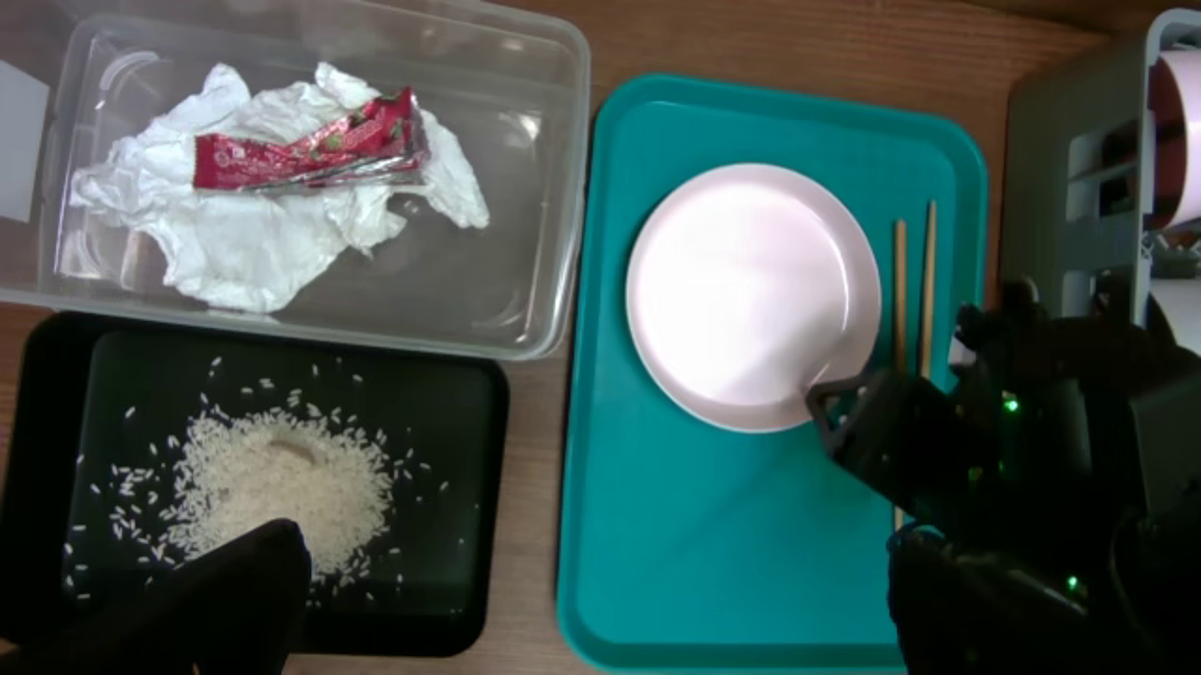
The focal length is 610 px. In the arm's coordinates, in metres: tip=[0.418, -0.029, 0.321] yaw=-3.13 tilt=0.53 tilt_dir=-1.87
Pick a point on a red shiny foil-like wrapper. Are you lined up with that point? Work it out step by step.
Red shiny foil-like wrapper: at (368, 149)
Where the gripper would land: (516, 410)
Error right in the image ≈ -0.091 m
Error up in the image ≈ 0.159 m
Image right, in the arm's axes = (cos(yaw), sin(yaw)) = (cos(-3.13), sin(-3.13)) = (-1.000, -0.012)
Image up, in the arm's axes = (-sin(yaw), cos(yaw)) = (0.012, -1.000)
Move = error right · image right + error up · image up = -0.091 · (-1.000, -0.012) + 0.159 · (0.012, -1.000) = (0.093, -0.158) m
Target = tip + move = (0.418, -0.029) + (0.093, -0.158) = (0.511, -0.187) m
Distance to move = √(0.093² + (-0.158)²) = 0.183 m
Lined up (within 0.02 m)? 0.183 ≥ 0.02, so no
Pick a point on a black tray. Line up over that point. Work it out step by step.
Black tray: at (106, 364)
Where the gripper would land: (516, 410)
Error right in the image ≈ -0.255 m
Error up in the image ≈ 0.029 m
Image right, in the arm's axes = (cos(yaw), sin(yaw)) = (cos(-3.13), sin(-3.13)) = (-1.000, -0.012)
Image up, in the arm's axes = (-sin(yaw), cos(yaw)) = (0.012, -1.000)
Move = error right · image right + error up · image up = -0.255 · (-1.000, -0.012) + 0.029 · (0.012, -1.000) = (0.255, -0.026) m
Target = tip + move = (0.418, -0.029) + (0.255, -0.026) = (0.673, -0.055) m
Distance to move = √(0.255² + (-0.026)²) = 0.256 m
Lined up to begin with (within 0.02 m)? 0.256 ≥ 0.02, so no
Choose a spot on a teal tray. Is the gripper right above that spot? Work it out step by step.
Teal tray: at (723, 561)
Where the gripper would land: (516, 410)
Error right in the image ≈ 0.148 m
Error up in the image ≈ -0.108 m
Image right, in the arm's axes = (cos(yaw), sin(yaw)) = (cos(-3.13), sin(-3.13)) = (-1.000, -0.012)
Image up, in the arm's axes = (-sin(yaw), cos(yaw)) = (0.012, -1.000)
Move = error right · image right + error up · image up = 0.148 · (-1.000, -0.012) + (-0.108) · (0.012, -1.000) = (-0.149, 0.106) m
Target = tip + move = (0.418, -0.029) + (-0.149, 0.106) = (0.269, 0.077) m
Distance to move = √((-0.149)² + 0.106²) = 0.183 m
Lined up (within 0.02 m)? 0.183 ≥ 0.02, so no
